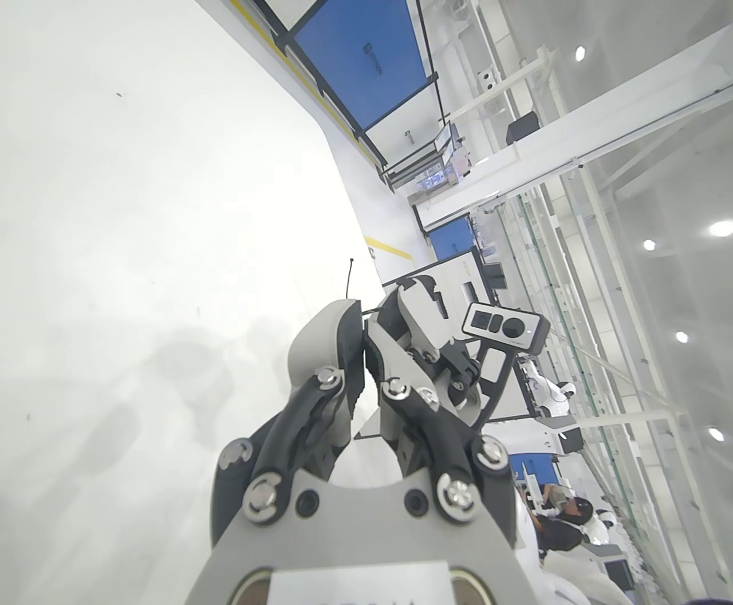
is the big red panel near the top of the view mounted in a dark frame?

The panel in the dark frame is blue, not red.

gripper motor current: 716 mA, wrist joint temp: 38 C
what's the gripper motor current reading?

The gripper motor current is 716 mA.

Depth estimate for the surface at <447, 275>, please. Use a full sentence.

Looking through the camera, the surface at <447, 275> is about 1.06 m away.

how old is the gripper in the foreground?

Can't tell from the photo.

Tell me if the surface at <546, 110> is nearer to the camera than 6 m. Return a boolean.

true

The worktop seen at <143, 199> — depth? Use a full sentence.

In this image, the depth of the worktop seen at <143, 199> is roughly 0.19 m.

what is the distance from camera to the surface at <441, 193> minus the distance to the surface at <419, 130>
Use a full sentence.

The difference in camera distance, the surface at <441, 193> minus the surface at <419, 130>, is 1.07 m.

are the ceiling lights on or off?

The ceiling lights are on.

